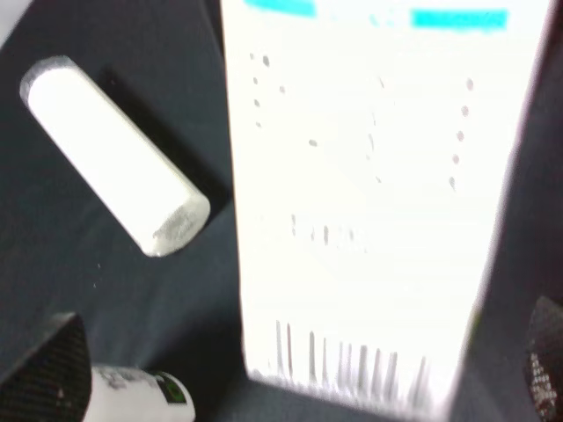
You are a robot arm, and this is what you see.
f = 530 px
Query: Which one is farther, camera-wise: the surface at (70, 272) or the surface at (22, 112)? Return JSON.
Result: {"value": "surface at (22, 112)"}
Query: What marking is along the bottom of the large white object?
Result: It has a row of dark vertical bars, like a barcode.
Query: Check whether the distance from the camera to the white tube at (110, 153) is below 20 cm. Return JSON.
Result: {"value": false}
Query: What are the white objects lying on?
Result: A dark surface
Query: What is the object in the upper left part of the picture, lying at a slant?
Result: A plain white cylinder
